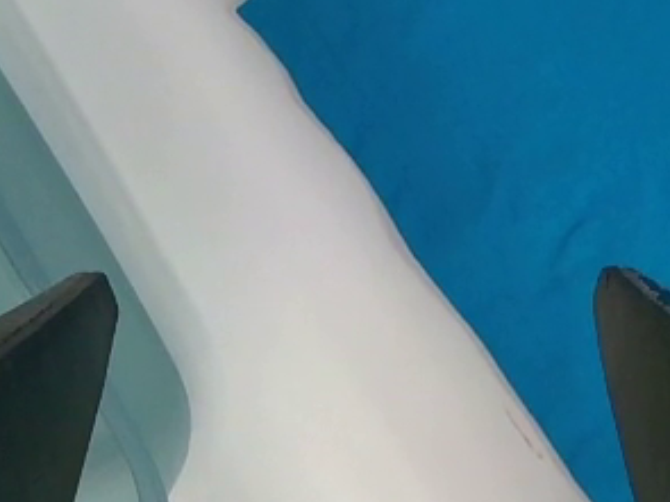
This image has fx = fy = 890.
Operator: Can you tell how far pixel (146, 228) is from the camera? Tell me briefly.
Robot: The camera is 36.7 cm from pixel (146, 228).
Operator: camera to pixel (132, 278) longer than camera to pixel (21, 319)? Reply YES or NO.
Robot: YES
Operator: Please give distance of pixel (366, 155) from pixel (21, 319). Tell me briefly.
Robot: Straight line: 20.9 cm.
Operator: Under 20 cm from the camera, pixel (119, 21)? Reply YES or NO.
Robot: NO
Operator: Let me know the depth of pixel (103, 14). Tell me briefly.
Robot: 33.5 cm or so.
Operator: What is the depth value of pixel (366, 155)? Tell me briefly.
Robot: It's 31.8 cm away.
